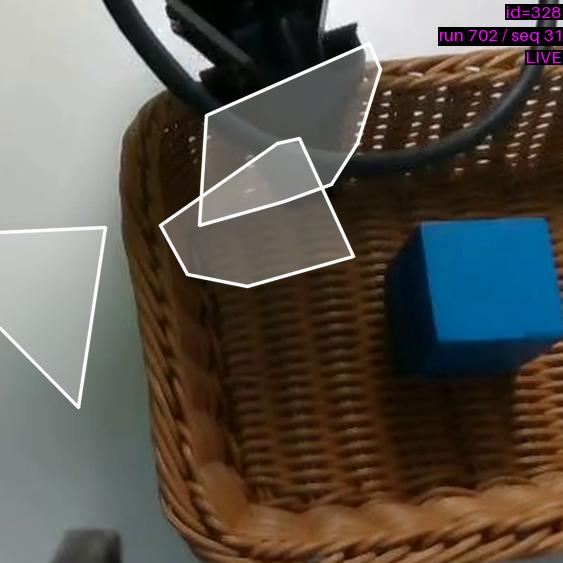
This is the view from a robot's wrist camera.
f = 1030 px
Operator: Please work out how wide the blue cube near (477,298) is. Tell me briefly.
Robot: 0.068m
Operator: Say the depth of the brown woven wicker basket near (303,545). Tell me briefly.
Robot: Maybe 0.354m.
